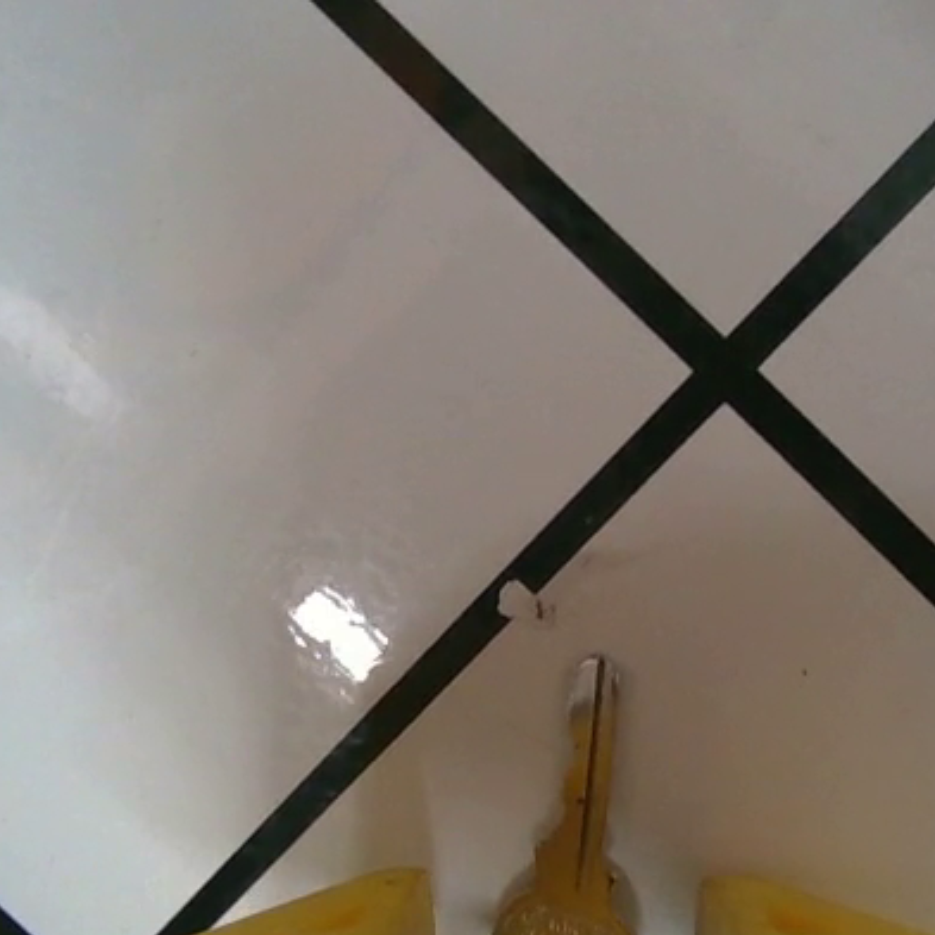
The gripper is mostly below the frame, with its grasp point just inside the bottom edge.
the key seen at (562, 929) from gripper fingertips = 1 millimeter
